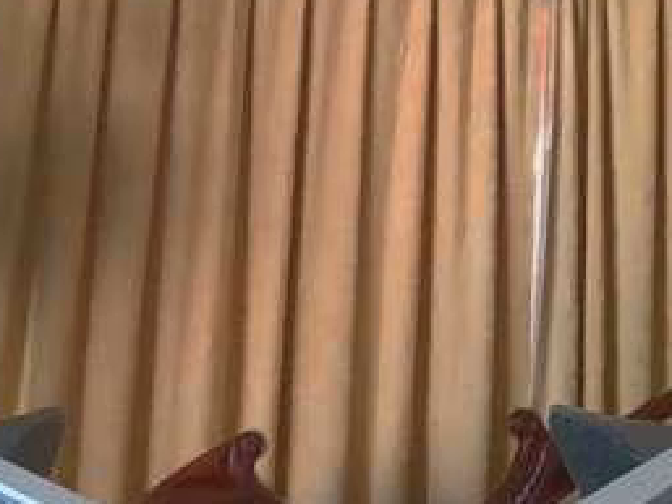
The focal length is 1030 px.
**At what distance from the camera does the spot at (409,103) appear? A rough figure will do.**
9 feet

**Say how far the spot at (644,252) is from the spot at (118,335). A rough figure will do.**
5 feet

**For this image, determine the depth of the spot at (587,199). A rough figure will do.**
9 feet

